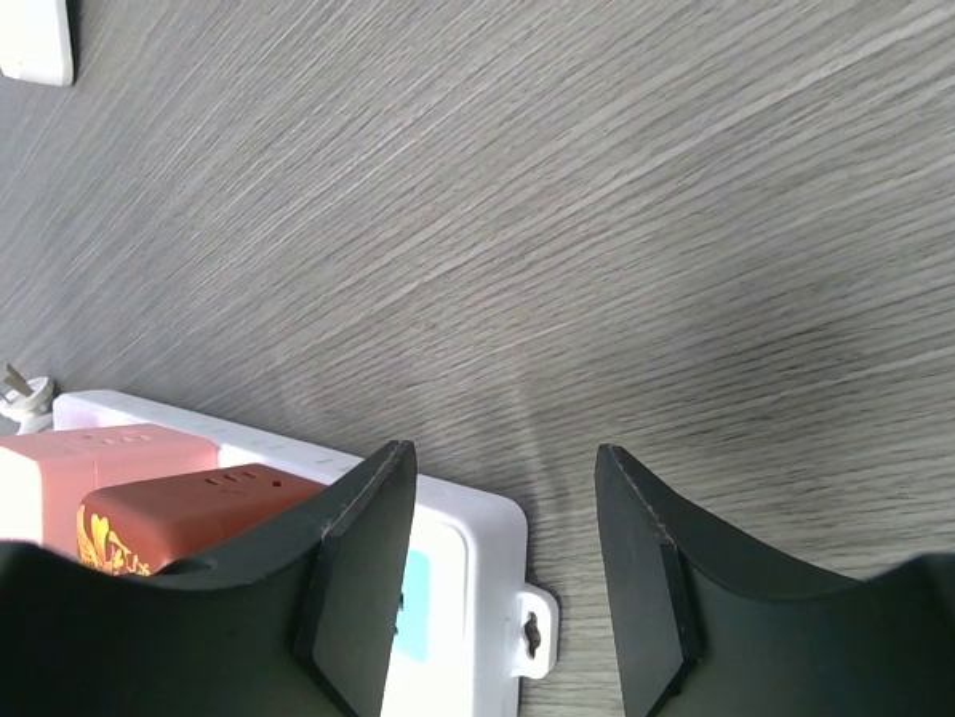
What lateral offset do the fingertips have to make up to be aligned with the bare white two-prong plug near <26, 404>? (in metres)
left 0.338
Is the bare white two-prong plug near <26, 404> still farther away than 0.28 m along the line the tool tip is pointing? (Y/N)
N
